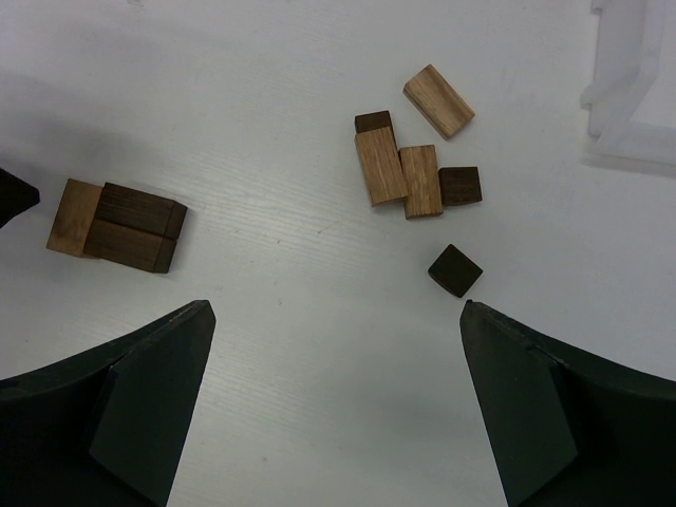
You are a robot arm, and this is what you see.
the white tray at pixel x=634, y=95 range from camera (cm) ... 30.7
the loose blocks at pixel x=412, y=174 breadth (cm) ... 2.7
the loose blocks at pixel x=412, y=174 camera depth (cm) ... 34.6
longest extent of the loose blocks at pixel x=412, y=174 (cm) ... 6.0
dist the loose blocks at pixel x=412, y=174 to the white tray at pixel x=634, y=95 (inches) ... 6.8
